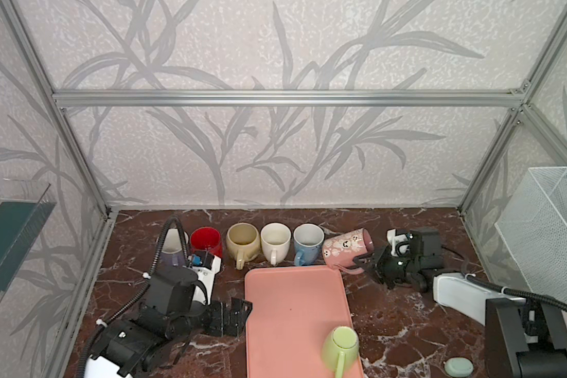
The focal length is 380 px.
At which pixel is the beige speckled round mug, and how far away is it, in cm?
(241, 239), 110.6 cm
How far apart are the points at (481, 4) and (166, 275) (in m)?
0.881
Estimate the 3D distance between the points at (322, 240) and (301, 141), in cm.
30.2
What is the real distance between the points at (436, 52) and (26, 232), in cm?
97.5
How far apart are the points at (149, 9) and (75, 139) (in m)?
0.418
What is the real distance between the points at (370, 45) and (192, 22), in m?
0.415
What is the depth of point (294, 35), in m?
0.875
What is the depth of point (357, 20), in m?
0.854
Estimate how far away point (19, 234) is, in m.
0.682
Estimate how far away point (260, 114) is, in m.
1.033
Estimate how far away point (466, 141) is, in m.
1.101
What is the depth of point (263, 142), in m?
1.098
